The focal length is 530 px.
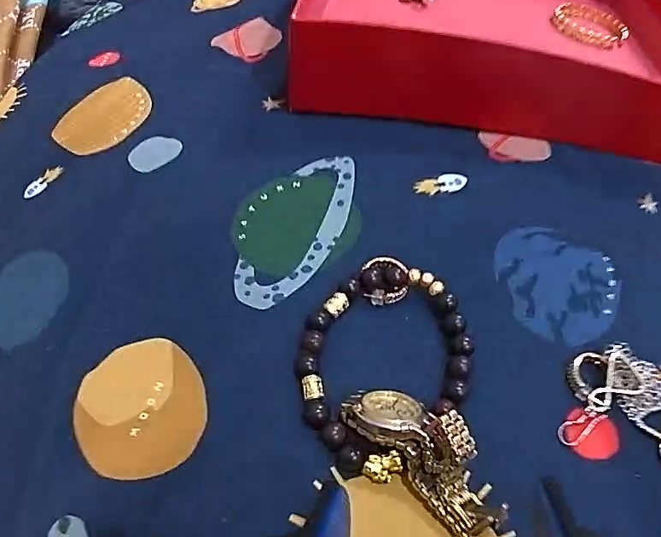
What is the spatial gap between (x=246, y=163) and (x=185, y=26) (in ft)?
0.492

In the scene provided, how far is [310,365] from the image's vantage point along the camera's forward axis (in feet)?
0.522

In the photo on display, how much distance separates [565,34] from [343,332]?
11.32 inches

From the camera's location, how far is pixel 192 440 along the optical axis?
0.146 meters

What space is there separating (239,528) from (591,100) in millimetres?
222

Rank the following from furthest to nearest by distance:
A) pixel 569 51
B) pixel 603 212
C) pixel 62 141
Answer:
pixel 569 51 → pixel 62 141 → pixel 603 212

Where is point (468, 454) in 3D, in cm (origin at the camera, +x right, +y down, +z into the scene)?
(3.9, 5.3, 14.0)

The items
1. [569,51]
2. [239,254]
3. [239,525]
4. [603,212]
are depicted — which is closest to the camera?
[239,525]

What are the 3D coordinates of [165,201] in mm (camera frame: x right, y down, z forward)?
(-66, -28, 203)

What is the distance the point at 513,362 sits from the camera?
16.3 cm

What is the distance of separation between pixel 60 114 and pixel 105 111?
29 mm

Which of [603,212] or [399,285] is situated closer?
[399,285]

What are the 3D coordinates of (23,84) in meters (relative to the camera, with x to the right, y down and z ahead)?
(-0.194, -0.119, 0.271)

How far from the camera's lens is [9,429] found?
0.475ft

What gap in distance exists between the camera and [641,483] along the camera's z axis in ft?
0.447

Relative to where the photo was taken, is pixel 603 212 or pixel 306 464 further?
pixel 603 212

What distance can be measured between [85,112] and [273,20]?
12.6 centimetres

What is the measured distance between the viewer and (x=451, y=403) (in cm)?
15.3

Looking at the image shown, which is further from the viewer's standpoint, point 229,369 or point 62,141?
point 62,141

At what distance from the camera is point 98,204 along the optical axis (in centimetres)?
20.3

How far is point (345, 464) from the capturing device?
0.142 m

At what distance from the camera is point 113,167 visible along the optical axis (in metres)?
0.217

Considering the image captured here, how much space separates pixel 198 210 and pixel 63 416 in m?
0.091
